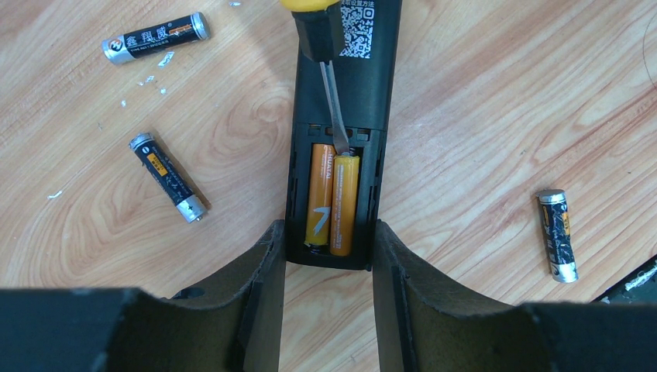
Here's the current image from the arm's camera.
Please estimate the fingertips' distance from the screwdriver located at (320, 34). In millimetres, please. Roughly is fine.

Around 82 millimetres.

